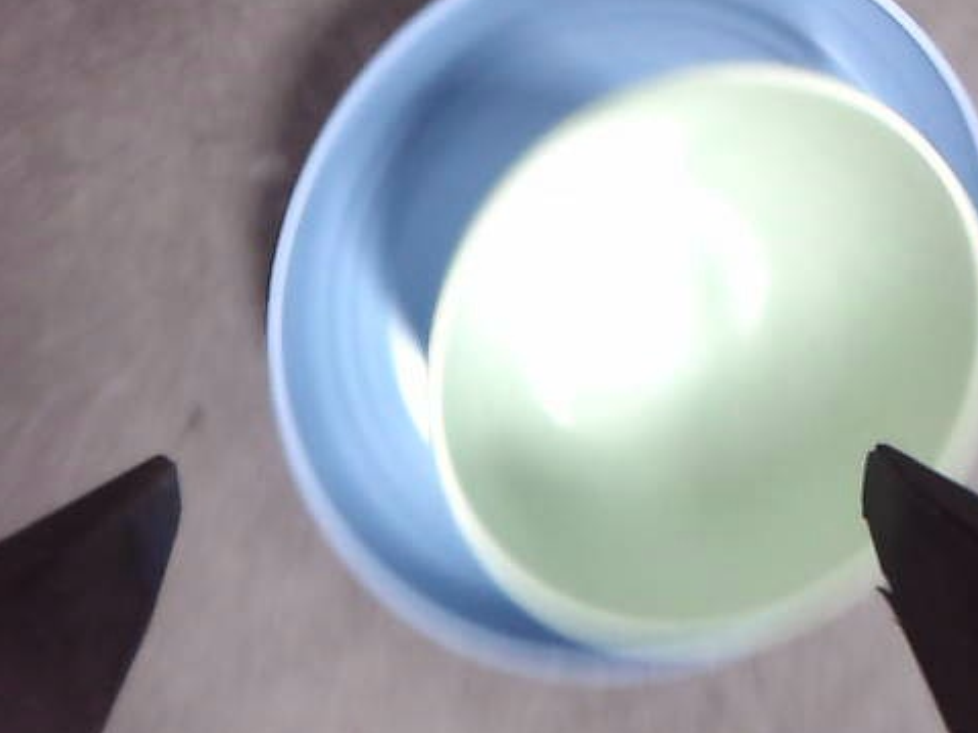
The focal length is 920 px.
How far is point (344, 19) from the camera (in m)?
0.229
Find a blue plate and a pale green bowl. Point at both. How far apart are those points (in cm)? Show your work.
Blue plate: at (595, 9), depth ~ 23.4 cm
Pale green bowl: at (725, 284), depth ~ 25.7 cm
Gap in the image plane ~ 8.0 cm
Depth gap = 25.7 - 23.4 = 2.3 cm
Distance = sqrt(gap in the image plane**2 + depth gap**2) = sqrt(8.0**2 + 2.3**2) = 8.3 cm
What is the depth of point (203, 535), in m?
0.246
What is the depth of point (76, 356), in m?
0.230
